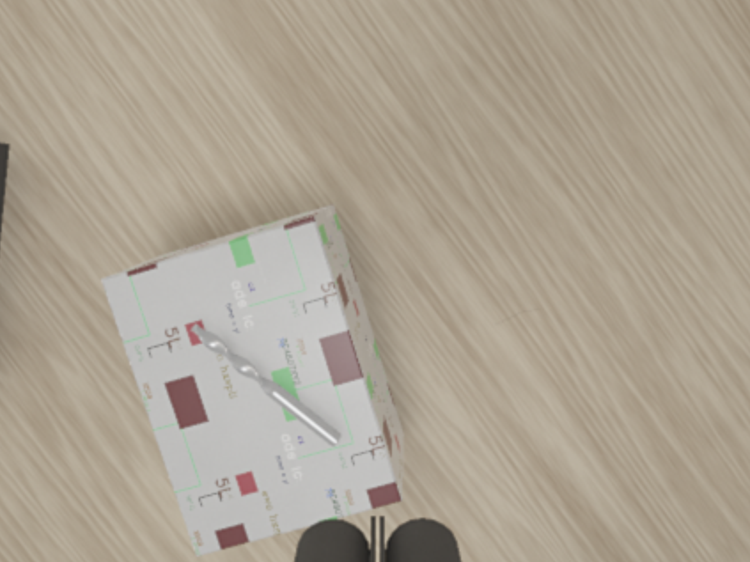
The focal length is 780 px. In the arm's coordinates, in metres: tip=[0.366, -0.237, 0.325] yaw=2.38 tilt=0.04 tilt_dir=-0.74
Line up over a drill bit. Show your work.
Drill bit: at (272, 389)
Where the gripper would land: (397, 309)
Error right in the image ≈ -0.046 m
Error up in the image ≈ -0.015 m
Image right, in the arm's axes = (cos(yaw), sin(yaw)) = (cos(2.38), sin(2.38)) = (-0.724, 0.690)
Image up, in the arm's axes = (-sin(yaw), cos(yaw)) = (-0.690, -0.724)
Move = error right × image right + error up × image up = -0.046 × (-0.724, 0.690) + (-0.015) × (-0.690, -0.724) = (0.044, -0.021) m
New position = tip + move = (0.366, -0.237) + (0.044, -0.021) = (0.410, -0.258) m
Distance to move = √(0.044² + (-0.021)²) = 0.049 m
Lined up before moving (within 0.02 m)? 0.049 ≥ 0.02, so no
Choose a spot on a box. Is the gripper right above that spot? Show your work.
Box: at (289, 343)
Where the gripper would land: (397, 309)
Error right in the image ≈ -0.040 m
Error up in the image ≈ 0.002 m
Image right, in the arm's axes = (cos(yaw), sin(yaw)) = (cos(2.38), sin(2.38)) = (-0.724, 0.690)
Image up, in the arm's axes = (-sin(yaw), cos(yaw)) = (-0.690, -0.724)
Move = error right × image right + error up × image up = -0.040 × (-0.724, 0.690) + 0.002 × (-0.690, -0.724) = (0.028, -0.029) m
New position = tip + move = (0.366, -0.237) + (0.028, -0.029) = (0.394, -0.266) m
Distance to move = √(0.028² + (-0.029)²) = 0.040 m
Lined up (within 0.02 m)? 0.040 ≥ 0.02, so no
